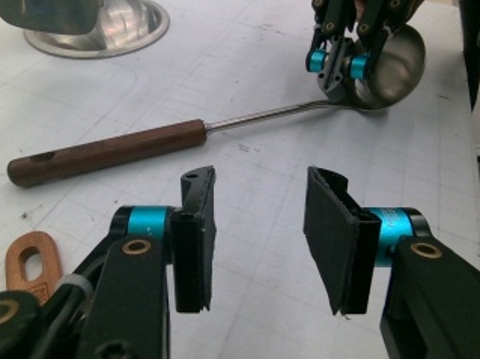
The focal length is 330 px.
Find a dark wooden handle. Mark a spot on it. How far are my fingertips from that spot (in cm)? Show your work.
Where the fingertips would meet: at (258, 196), depth ≈ 11.2 cm
Dark wooden handle: at (44, 167), depth ≈ 19.8 cm
Ahead = object depth - fingertip depth = 19.8 - 11.2 = 8.6 cm
Right of the fingertips ≈ -12.2 cm
Down from the fingertips ≈ -1.3 cm
Straight-line distance = √(ahead² + right² + down²) = √(8.6² + (-12.2)² + (-1.3)²) = 15.0 cm
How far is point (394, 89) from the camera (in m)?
0.252
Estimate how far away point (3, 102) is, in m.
0.256
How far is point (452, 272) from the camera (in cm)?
6.2
